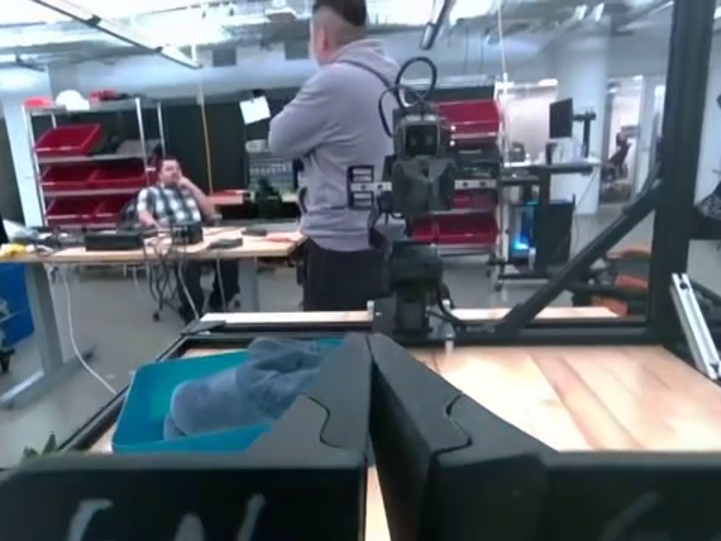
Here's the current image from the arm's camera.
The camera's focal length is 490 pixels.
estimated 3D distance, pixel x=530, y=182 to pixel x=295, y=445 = 3971 millimetres.
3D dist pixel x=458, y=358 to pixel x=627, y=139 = 3879 millimetres.
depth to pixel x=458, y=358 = 720 millimetres.
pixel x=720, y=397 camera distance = 590 millimetres.
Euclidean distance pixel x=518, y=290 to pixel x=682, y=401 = 3209 millimetres.
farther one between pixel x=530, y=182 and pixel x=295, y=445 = Pixel x=530, y=182.
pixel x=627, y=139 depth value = 3899 millimetres.
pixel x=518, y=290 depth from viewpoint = 3689 millimetres.
